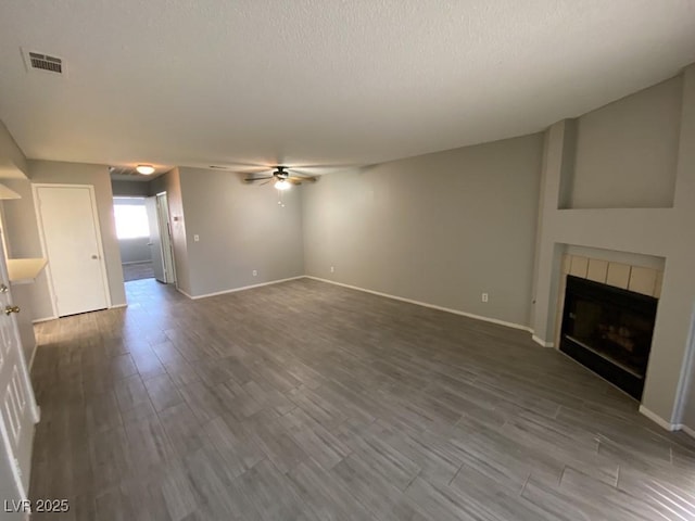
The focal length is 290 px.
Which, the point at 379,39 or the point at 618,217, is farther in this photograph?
the point at 618,217

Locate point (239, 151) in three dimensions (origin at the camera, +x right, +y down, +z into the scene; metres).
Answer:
(-1.49, -1.51, 4.02)

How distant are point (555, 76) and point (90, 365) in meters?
5.10

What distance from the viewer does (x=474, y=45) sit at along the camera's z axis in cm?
162

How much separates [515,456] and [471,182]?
3371mm

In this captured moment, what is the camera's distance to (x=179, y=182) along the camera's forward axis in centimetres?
538

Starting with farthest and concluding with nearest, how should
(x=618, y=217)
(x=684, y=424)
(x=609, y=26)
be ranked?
(x=618, y=217) → (x=684, y=424) → (x=609, y=26)

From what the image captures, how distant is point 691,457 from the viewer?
187cm

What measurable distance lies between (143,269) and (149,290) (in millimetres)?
3253

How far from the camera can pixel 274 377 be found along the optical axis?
114 inches

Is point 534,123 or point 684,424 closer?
point 684,424

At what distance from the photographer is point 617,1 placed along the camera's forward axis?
1.33 m

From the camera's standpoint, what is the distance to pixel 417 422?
2.24 m

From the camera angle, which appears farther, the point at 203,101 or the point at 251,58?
the point at 203,101

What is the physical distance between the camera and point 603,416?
2.26 metres

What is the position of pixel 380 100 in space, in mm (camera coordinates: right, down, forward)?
(269, -1302, 2359)

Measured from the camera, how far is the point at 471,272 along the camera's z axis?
4320mm

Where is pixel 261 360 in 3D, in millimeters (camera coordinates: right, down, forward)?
(-965, 1122, 3244)

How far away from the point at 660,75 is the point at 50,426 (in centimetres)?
528

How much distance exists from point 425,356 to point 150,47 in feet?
11.2

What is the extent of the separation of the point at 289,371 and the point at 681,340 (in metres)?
3.16

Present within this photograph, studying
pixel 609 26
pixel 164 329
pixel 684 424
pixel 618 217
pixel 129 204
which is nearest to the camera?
pixel 609 26

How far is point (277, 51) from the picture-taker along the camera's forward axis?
163 centimetres
